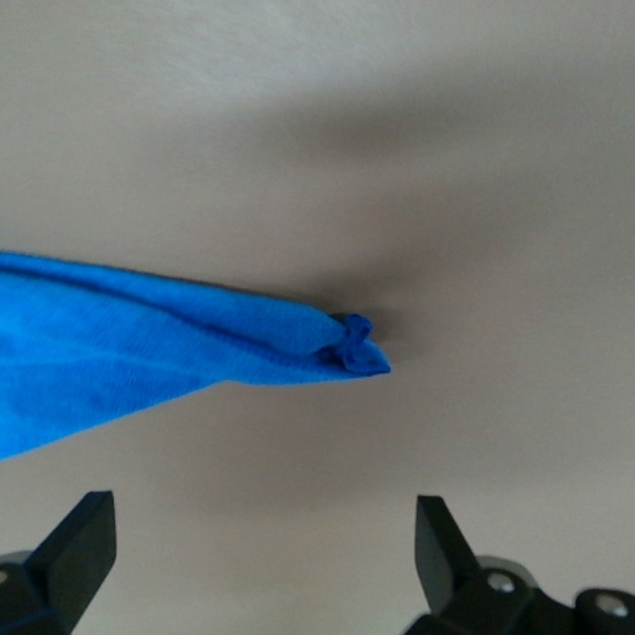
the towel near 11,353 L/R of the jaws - Left.
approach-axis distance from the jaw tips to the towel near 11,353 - 13.7 centimeters.
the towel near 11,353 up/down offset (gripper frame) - Up by 2.4 centimeters.
